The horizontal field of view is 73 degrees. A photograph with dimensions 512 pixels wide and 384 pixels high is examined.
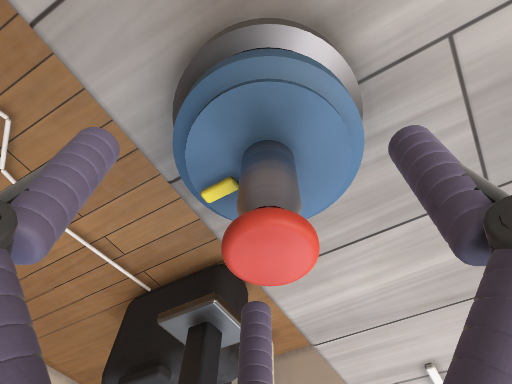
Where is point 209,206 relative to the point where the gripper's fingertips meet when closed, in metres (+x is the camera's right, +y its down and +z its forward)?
(-0.025, 0.001, 0.063)

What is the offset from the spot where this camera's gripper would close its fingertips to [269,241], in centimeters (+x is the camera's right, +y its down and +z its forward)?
(0.5, 0.9, -1.7)

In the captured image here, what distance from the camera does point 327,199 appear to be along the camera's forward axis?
7.06 inches

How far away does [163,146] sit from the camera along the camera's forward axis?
23.0 centimetres

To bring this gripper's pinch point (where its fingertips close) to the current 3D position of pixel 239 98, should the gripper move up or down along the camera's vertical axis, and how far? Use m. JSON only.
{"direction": "up", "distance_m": 0.048}

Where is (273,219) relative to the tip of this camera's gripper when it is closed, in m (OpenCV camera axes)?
(0.006, 0.001, -0.021)

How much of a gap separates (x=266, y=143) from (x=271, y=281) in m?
0.06

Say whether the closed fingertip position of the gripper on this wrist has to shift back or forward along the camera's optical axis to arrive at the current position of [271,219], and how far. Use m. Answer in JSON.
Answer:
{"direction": "back", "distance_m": 0.021}

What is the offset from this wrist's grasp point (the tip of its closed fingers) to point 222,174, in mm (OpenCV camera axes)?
(-16, -16, 42)

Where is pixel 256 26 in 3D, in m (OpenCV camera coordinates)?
(0.000, -0.082, 0.170)

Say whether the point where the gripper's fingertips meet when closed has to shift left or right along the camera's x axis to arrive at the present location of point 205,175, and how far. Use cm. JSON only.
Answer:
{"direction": "left", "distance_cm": 2.5}

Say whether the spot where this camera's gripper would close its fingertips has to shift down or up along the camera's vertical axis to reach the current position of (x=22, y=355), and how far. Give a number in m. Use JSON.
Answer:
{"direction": "down", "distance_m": 0.019}

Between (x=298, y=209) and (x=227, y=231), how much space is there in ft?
0.11

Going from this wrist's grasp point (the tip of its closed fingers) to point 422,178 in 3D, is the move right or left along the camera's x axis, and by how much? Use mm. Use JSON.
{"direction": "right", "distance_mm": 43}

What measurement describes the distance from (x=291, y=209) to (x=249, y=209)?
0.62 inches

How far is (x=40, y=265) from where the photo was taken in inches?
55.07

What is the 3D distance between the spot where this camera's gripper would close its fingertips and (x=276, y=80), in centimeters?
5.8

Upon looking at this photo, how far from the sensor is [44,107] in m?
1.01

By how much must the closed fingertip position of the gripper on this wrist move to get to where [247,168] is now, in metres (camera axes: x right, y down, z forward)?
(-0.003, -0.017, 0.017)

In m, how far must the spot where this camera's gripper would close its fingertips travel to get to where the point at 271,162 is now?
0.03
